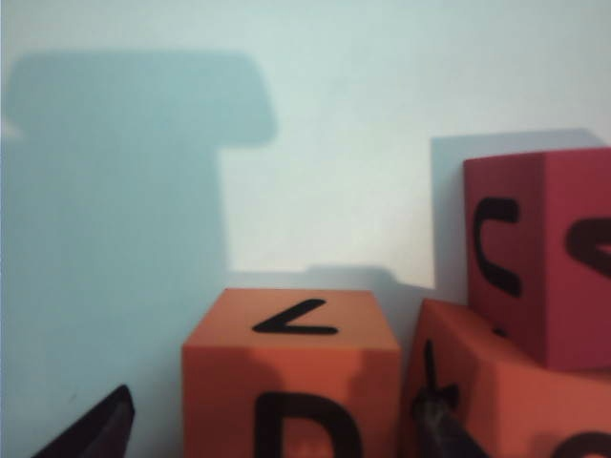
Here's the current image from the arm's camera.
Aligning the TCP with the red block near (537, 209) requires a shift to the right.
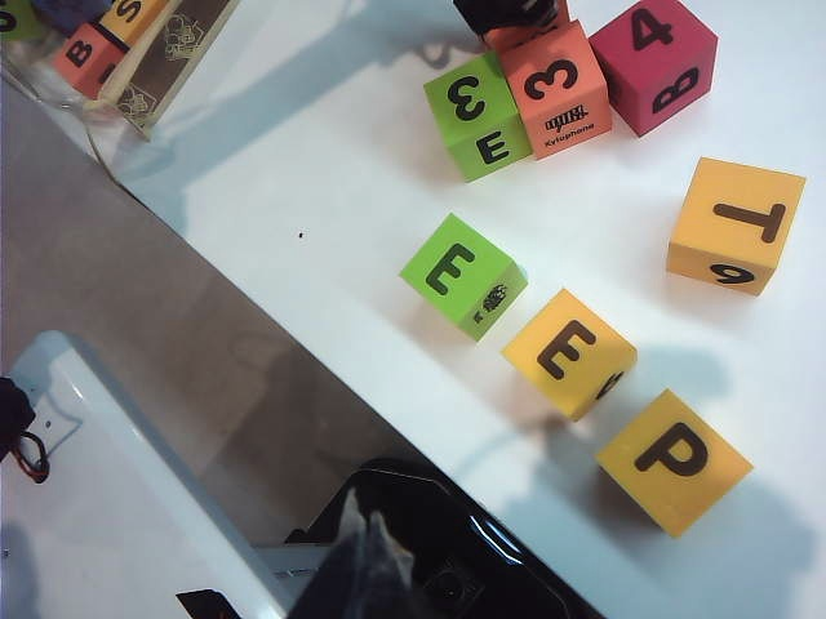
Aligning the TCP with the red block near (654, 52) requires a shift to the right.
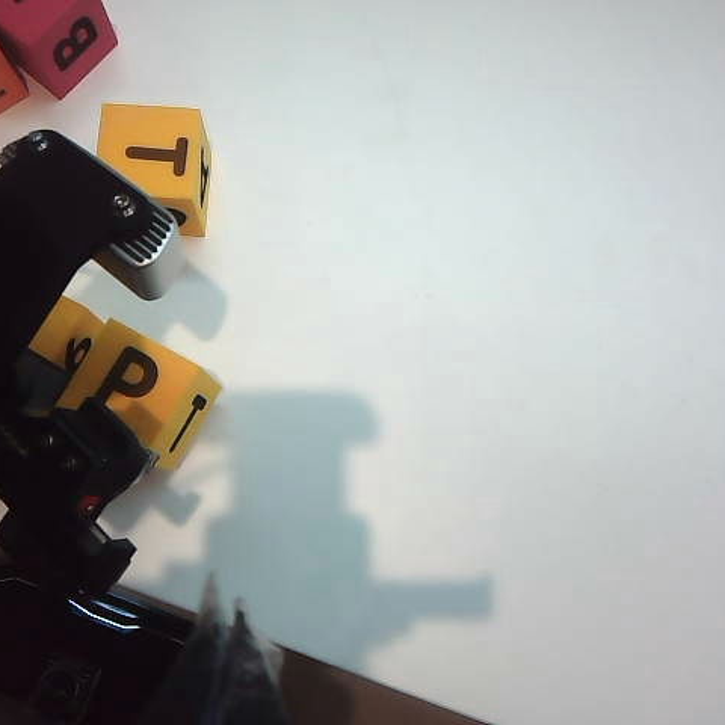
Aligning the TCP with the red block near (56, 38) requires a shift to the left.
